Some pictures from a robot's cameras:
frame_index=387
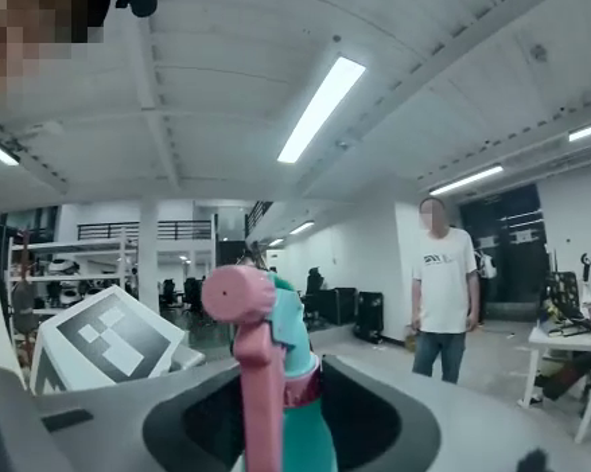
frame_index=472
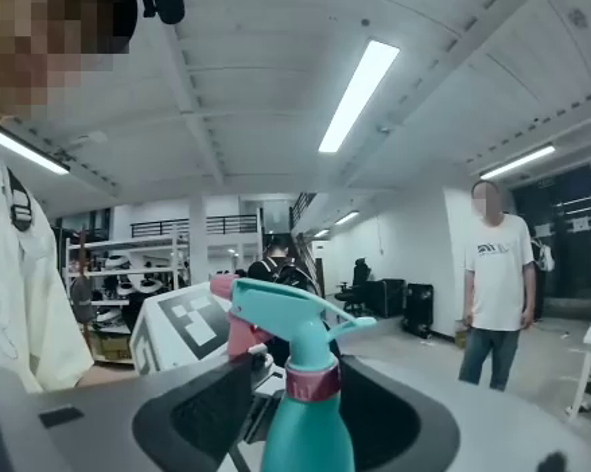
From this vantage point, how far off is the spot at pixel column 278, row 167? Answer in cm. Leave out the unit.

321

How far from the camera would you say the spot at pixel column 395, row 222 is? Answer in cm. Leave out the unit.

410

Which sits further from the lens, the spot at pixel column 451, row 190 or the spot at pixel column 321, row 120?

spot at pixel column 451, row 190

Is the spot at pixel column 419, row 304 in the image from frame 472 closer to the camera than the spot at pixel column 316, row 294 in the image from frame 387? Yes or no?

Yes

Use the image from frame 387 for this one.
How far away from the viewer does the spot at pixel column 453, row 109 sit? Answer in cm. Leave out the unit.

182

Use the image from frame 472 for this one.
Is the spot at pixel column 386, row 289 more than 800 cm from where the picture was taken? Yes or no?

No

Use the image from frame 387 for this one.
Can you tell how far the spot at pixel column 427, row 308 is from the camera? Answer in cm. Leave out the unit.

134

